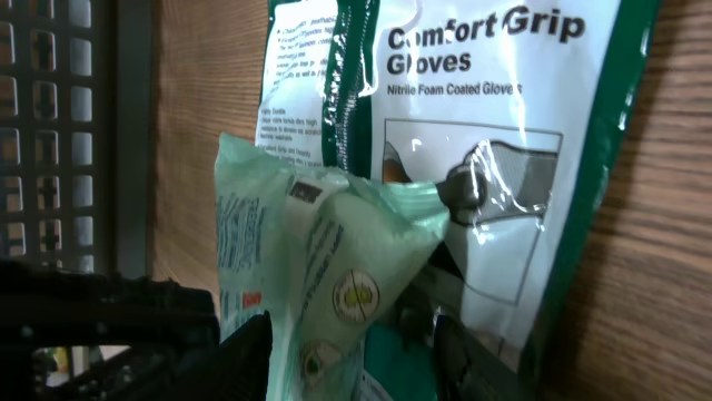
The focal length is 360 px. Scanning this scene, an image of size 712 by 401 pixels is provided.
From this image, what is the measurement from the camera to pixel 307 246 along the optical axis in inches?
3.57

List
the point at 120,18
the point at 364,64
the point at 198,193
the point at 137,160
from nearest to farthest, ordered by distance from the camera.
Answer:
the point at 364,64
the point at 198,193
the point at 120,18
the point at 137,160

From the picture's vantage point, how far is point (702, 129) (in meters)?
0.067

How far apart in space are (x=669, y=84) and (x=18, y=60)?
1.190ft

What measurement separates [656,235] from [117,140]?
1.199 ft

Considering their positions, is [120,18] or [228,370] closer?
[228,370]

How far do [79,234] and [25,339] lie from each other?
10.44 inches

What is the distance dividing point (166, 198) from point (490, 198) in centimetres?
29.1

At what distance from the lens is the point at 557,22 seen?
0.236ft

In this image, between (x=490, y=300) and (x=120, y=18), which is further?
(x=120, y=18)

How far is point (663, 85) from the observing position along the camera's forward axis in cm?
7.1

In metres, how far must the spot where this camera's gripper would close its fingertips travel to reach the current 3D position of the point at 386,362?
0.025

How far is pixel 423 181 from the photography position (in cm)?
9.9

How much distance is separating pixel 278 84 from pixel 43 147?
24.9 centimetres

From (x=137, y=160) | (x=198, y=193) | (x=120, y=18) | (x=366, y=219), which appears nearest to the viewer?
(x=366, y=219)

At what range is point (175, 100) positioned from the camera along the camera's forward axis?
280 millimetres

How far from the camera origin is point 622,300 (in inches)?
3.04

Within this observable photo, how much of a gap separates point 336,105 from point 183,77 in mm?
199

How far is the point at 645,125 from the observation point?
7.3 cm

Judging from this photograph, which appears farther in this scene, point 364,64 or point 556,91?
point 364,64

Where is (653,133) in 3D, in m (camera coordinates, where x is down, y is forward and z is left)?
(-0.014, 0.072, -0.061)

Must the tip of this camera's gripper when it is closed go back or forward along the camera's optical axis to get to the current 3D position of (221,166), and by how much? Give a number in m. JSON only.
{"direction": "forward", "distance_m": 0.022}

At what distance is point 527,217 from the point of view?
3.01 inches

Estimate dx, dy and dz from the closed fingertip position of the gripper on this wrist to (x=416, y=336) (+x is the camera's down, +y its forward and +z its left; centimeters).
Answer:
(0.4, 0.7, -1.8)

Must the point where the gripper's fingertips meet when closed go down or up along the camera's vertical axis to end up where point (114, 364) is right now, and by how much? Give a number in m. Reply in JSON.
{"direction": "down", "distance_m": 0.024}

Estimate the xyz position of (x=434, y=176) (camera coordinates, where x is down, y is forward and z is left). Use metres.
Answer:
(-0.006, 0.096, -0.022)

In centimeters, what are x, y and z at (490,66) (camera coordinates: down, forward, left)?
(-3.0, 8.1, -3.1)
